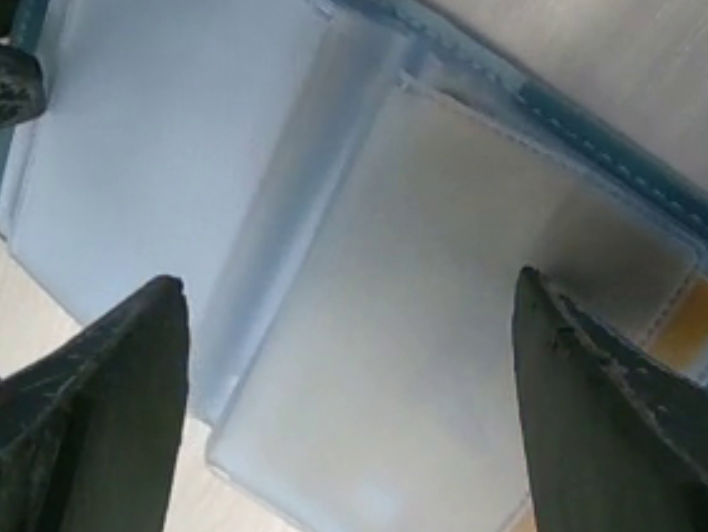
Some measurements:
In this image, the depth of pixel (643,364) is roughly 109 millimeters.
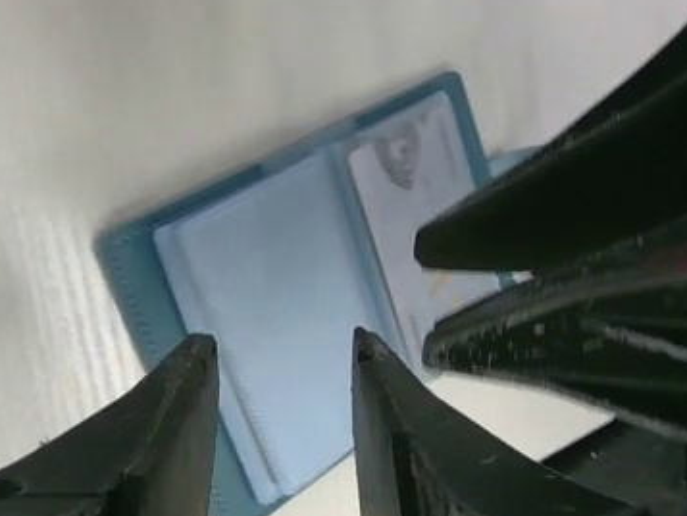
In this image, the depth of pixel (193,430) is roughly 108 millimeters.
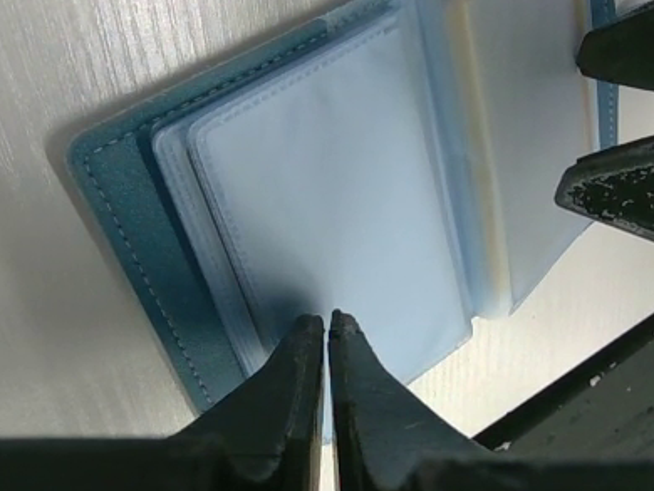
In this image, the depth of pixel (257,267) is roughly 141 millimeters.
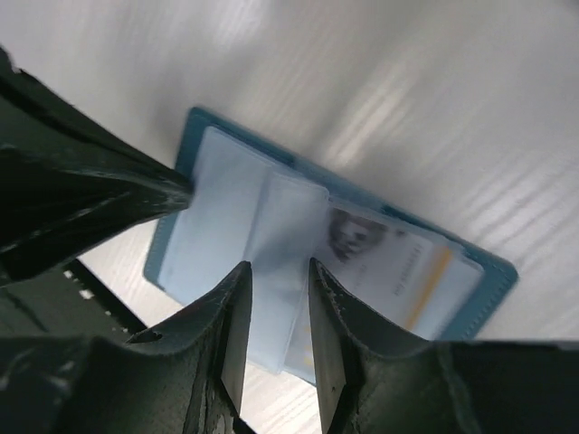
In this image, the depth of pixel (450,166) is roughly 134 millimeters.
